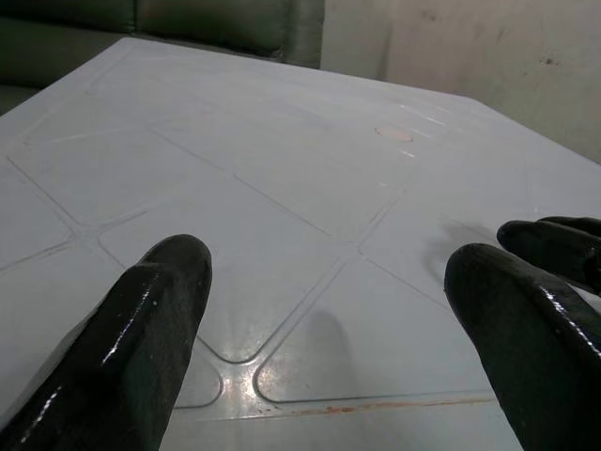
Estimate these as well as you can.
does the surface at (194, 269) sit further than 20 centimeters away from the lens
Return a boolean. false
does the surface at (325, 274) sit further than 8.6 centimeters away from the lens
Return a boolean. true
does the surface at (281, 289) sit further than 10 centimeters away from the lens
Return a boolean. true
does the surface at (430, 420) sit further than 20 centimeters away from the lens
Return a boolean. false
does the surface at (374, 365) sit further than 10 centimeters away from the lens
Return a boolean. true
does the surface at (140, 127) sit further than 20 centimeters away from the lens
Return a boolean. true
